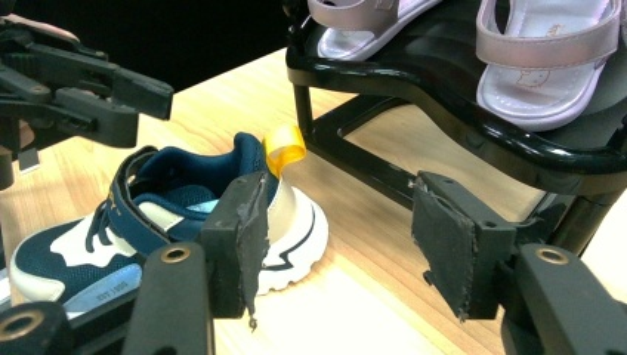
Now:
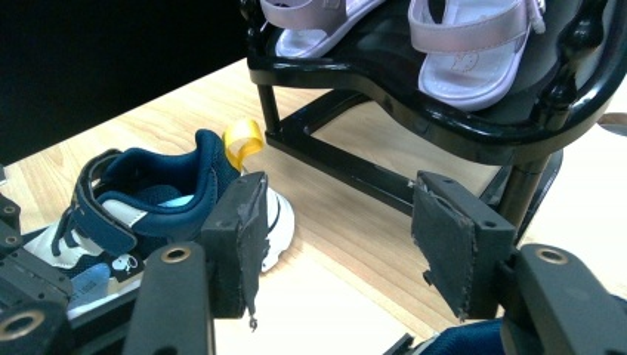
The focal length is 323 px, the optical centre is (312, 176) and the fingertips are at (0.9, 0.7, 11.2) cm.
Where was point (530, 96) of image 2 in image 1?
[606, 119]
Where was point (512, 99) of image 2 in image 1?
[585, 122]
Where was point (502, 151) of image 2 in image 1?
[567, 178]
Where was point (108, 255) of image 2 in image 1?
[141, 256]
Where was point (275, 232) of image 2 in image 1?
[309, 242]
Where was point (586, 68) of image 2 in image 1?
out of view
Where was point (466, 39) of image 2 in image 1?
[542, 54]
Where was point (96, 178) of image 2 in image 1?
[131, 175]
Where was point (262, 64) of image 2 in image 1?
[301, 63]
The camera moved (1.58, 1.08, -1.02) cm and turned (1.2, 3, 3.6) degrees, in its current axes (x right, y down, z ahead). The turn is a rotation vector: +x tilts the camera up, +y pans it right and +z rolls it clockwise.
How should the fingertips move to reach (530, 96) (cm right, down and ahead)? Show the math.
Same point in image 1: (606, 119)
Lens distortion: small
Corrected for the turn = (606, 119) rotated by (-1.2, -3, -3.6) degrees = (572, 111)
Parallax in x = 572 − 530 = 42 px
Pixels from centre = 572 − 312 = 260 px
Depth = (focal length × move right − pixels from centre × move ahead) ÷ parallax = (323 × 1.58 − 260 × (-1.02)) ÷ 42 = (510.34 − (-265.2)) ÷ 42 = 775.54 ÷ 42 = 18.5 cm
Right of the camera = (x − centre x) × depth ÷ focal length = (530 − 312) × 18.5 ÷ 323 = 12.5 cm
Down from the camera = (y − centre y) × depth ÷ focal length = (96 − 176) × 18.5 ÷ 323 = -4.6 cm
Offset = (right, down, depth) − fingertips = (12.5, -4.6, 18.5) − (0.9, 0.7, 11.2) = (11.6, -5.3, 7.3) cm
If I closed now, would that point be between the fingertips? no
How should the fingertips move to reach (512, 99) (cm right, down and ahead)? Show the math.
Same point in image 1: (585, 122)
Lens distortion: small
Corrected for the turn = (585, 122) rotated by (-1.2, -3, -3.6) degrees = (553, 115)
Parallax in x = 553 − 512 = 41 px
Pixels from centre = 553 − 312 = 241 px
Depth = (focal length × move right − pixels from centre × move ahead) ÷ parallax = (323 × 1.58 − 241 × (-1.02)) ÷ 41 = (510.34 − (-245.82)) ÷ 41 = 756.16 ÷ 41 = 18.4 cm
Right of the camera = (x − centre x) × depth ÷ focal length = (512 − 312) × 18.4 ÷ 323 = 11.4 cm
Down from the camera = (y − centre y) × depth ÷ focal length = (99 − 176) × 18.4 ÷ 323 = -4.4 cm
Offset = (right, down, depth) − fingertips = (11.4, -4.4, 18.4) − (0.9, 0.7, 11.2) = (10.5, -5.1, 7.2) cm
If I closed now, would that point be between the fingertips? no
